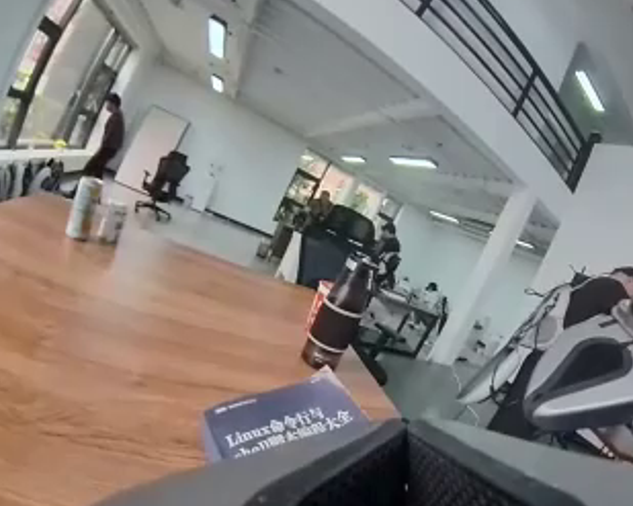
Query: Taking depth into account, what's the distance between pixel (285, 470) and pixel (435, 33)? A rough figure will do. Tell me briefly.
Result: Close to 3.0 meters.
Query: Seen from the camera, which is farther off, pixel (339, 388) or pixel (285, 470)? Answer in a sentence.
Result: It's pixel (339, 388).
Query: Checking: how far is pixel (193, 46) from pixel (521, 189)? A rough figure will do. Tell me briefly.
Result: Roughly 5.7 meters.
Query: Measure pixel (408, 367) to pixel (447, 128), straight line. A rough figure will do. Tell me briefly.
Result: Looks like 2.8 meters.
Query: Checking: how far is pixel (193, 46) from my camera right now? A rough figure will do. Answer in a sentence.
Result: It's about 4.9 meters away.
Query: i need the depth for pixel (435, 33)
A rough figure will do. Tell me briefly.
Result: Approximately 2.2 meters.
